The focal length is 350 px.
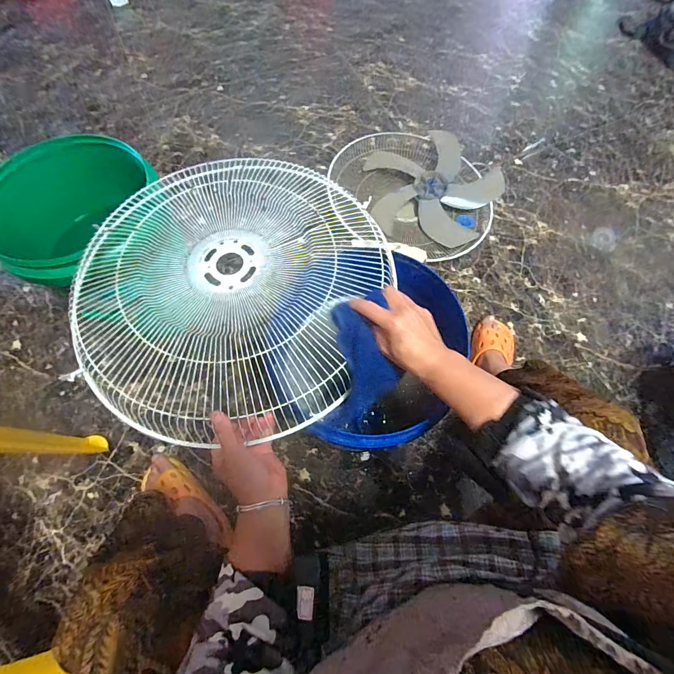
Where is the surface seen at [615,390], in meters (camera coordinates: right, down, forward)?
(0.682, 0.132, 0.855)

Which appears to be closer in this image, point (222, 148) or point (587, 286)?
point (587, 286)

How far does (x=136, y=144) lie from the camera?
1.145 metres

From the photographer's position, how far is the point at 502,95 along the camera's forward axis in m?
1.330

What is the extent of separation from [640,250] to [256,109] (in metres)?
1.324

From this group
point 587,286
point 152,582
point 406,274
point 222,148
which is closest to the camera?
point 152,582

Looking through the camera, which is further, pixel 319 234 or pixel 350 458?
pixel 350 458

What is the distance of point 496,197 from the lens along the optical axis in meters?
1.090

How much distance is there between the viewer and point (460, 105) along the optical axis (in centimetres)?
130.0

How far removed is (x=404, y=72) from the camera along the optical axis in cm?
135.9

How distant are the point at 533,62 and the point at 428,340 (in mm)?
1650

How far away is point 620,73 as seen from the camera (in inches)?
55.30

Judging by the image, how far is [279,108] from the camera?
125.6 cm

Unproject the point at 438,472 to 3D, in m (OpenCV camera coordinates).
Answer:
(0.224, 0.297, 0.767)

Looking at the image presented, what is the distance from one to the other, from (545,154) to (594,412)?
3.625ft

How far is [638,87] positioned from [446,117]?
0.818 meters

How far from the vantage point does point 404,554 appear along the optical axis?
0.438 meters

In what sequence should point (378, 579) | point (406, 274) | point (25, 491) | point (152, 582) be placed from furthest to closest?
1. point (25, 491)
2. point (406, 274)
3. point (378, 579)
4. point (152, 582)

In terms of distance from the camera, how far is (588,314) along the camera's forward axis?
3.118 ft

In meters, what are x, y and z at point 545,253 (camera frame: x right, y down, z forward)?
(0.612, -0.245, 1.026)

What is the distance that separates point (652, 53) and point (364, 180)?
4.727ft

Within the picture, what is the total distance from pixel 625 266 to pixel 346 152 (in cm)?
89.6

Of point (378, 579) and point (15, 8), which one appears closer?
point (378, 579)
